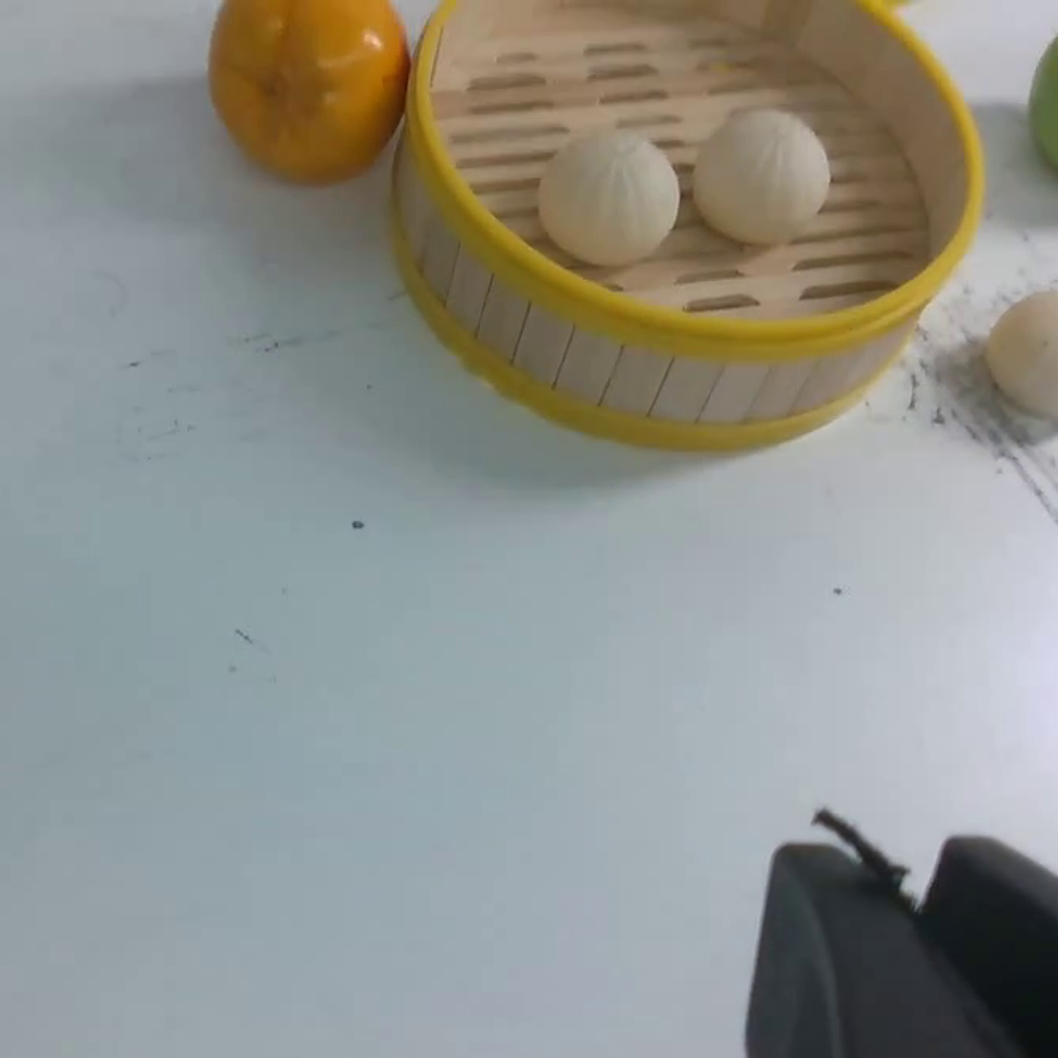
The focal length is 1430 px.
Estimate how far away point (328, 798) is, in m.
0.47
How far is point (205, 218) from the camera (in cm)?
59.1
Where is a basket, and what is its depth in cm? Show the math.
Pixel: (714, 347)
Endpoints: (394, 224), (976, 224)
Size in the image = 976 - 394 = 582 px
Physical size ≈ 21.6 cm
Depth = focal length × physical size / size in the image = 1430 × 21.6 / 582 = 53.1 cm
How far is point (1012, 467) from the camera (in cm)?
56.4
